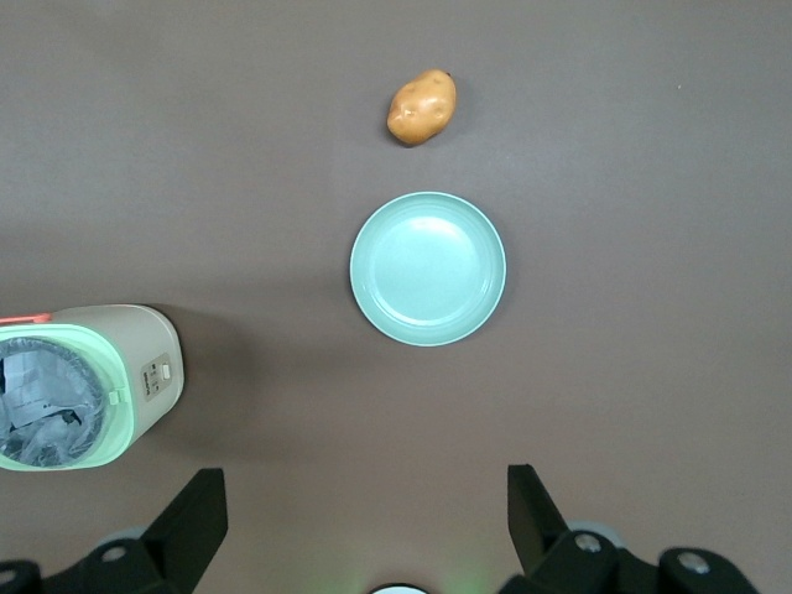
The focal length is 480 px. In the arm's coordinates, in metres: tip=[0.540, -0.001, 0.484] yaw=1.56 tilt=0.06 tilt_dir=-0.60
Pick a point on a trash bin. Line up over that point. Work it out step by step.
Trash bin: pixel (88, 385)
Spot straight below the gripper: (407, 273)
Gap right in the picture ~ -0.318 m
Gap up in the picture ~ -0.084 m
Picture right, in the arm's axes = (cos(yaw), sin(yaw)) = (cos(1.56), sin(1.56)) = (0.011, 1.000)
Picture up, in the arm's axes = (-sin(yaw), cos(yaw)) = (-1.000, 0.011)
Move = gap right * picture right + gap up * picture up = -0.318 * (0.011, 1.000) + (-0.084) * (-1.000, 0.011) = (0.081, -0.319) m
New position = tip + move = (0.540, -0.001) + (0.081, -0.319) = (0.621, -0.320) m
Length of the move = sqrt(0.081**2 + (-0.319)**2) = 0.329 m
Lined up to begin with (within 0.02 m)? 0.329 >= 0.02, so no
